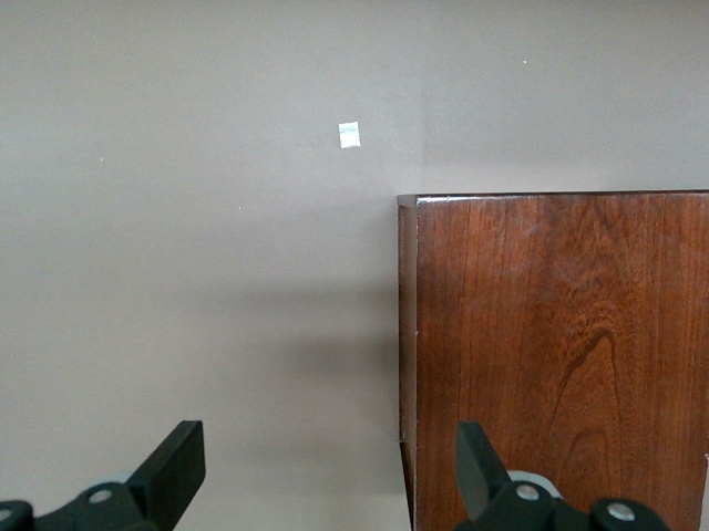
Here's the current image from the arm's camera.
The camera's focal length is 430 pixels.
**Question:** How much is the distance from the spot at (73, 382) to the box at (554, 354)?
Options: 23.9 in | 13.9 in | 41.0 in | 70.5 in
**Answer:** 23.9 in

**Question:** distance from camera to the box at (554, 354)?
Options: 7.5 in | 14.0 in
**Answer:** 14.0 in

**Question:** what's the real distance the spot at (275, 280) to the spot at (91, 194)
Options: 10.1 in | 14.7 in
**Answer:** 10.1 in

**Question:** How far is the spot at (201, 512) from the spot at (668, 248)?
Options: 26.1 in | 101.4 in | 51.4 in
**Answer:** 26.1 in

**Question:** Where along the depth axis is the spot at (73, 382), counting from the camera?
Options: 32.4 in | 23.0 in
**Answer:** 23.0 in

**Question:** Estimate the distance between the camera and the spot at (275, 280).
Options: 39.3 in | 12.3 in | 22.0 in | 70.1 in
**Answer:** 22.0 in

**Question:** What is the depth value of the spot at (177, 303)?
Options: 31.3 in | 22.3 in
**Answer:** 22.3 in

